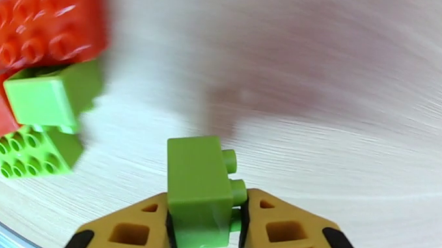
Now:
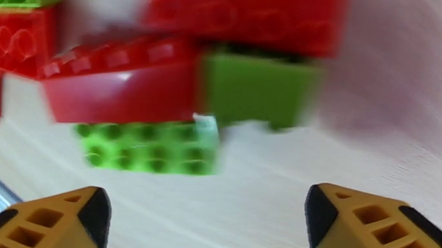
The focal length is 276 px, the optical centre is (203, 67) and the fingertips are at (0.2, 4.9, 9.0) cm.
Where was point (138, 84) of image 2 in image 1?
out of view
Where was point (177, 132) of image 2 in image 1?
[27, 140]
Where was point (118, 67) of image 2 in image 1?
out of view
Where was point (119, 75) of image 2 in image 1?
out of view
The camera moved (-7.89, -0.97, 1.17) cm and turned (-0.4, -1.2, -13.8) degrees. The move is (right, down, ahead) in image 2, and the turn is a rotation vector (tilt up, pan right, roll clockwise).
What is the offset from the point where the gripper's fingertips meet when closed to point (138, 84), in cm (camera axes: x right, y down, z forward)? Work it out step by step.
Same point in image 1: out of view, so can't triangulate
Estimated depth ~ 8.3 cm
Right of the camera = (x - centre x) * depth / focal length = (138 - 203) * 8.3 / 276 = -2.0 cm
Down from the camera = (y - centre y) * depth / focal length = (84 - 67) * 8.3 / 276 = 0.5 cm
Offset = (right, down, depth) - fingertips = (-2.0, 0.5, 8.3) - (0.2, 4.9, 9.0) = (-2.2, -4.4, -0.7) cm
Between the fingers? no
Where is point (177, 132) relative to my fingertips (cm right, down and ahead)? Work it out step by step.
Same point in image 1: (27, 140)
Lens distortion: too large to triangulate
Estimated depth ~ 9.7 cm
Right of the camera = (x - centre x) * depth / focal length = (177 - 203) * 9.7 / 276 = -0.9 cm
Down from the camera = (y - centre y) * depth / focal length = (132 - 67) * 9.7 / 276 = 2.3 cm
Offset = (right, down, depth) - fingertips = (-0.9, 2.3, 9.7) - (0.2, 4.9, 9.0) = (-1.1, -2.6, 0.7) cm
Between the fingers? no
